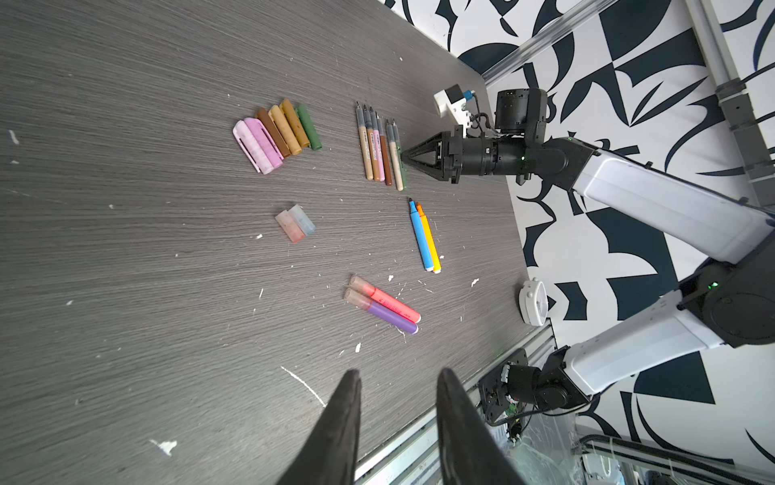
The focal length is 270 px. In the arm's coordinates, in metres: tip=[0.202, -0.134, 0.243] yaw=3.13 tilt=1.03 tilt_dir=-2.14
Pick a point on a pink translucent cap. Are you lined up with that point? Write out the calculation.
Pink translucent cap: pixel (359, 285)
Going straight down, the gripper lands at: (232, 356)
Offset right in the image ≈ 0.135 m
Offset up in the image ≈ 0.077 m
Image right, in the arm's axes = (cos(yaw), sin(yaw)) = (cos(3.13), sin(3.13)) = (-1.000, 0.012)
Image up, in the arm's axes = (-sin(yaw), cos(yaw)) = (-0.012, -1.000)
Move = offset right * image right + offset up * image up = 0.135 * (-1.000, 0.012) + 0.077 * (-0.012, -1.000) = (-0.136, -0.075) m
Target = tip + move = (0.202, -0.134) + (-0.136, -0.075) = (0.066, -0.209) m
Distance to move = sqrt((-0.136)^2 + (-0.075)^2) = 0.155 m
Lined up (within 0.02 m)? 0.155 >= 0.02, so no
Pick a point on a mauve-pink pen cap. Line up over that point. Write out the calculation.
Mauve-pink pen cap: pixel (243, 135)
Going straight down, the gripper lands at: (232, 356)
Offset right in the image ≈ -0.031 m (measured parallel to the ground, though from here the point appears right of the landing spot)
Offset up in the image ≈ 0.215 m
Image right, in the arm's axes = (cos(yaw), sin(yaw)) = (cos(3.13), sin(3.13)) = (-1.000, 0.012)
Image up, in the arm's axes = (-sin(yaw), cos(yaw)) = (-0.012, -1.000)
Move = offset right * image right + offset up * image up = -0.031 * (-1.000, 0.012) + 0.215 * (-0.012, -1.000) = (0.028, -0.215) m
Target = tip + move = (0.202, -0.134) + (0.028, -0.215) = (0.230, -0.349) m
Distance to move = sqrt(0.028^2 + (-0.215)^2) = 0.217 m
Lined up already (within 0.02 m)? 0.217 >= 0.02, so no
